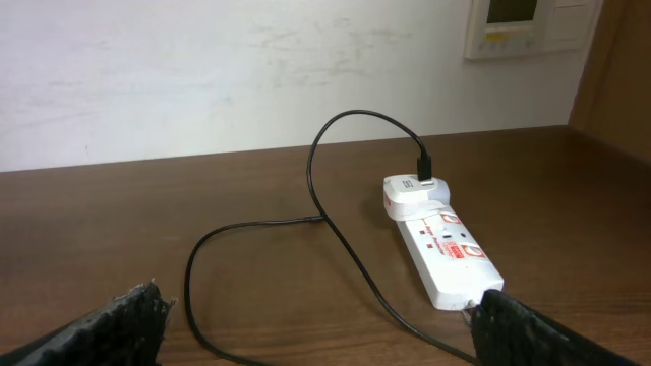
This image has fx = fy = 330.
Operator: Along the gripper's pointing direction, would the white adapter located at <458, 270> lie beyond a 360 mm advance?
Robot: No
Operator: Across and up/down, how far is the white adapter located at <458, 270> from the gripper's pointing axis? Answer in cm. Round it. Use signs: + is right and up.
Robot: 12, -13
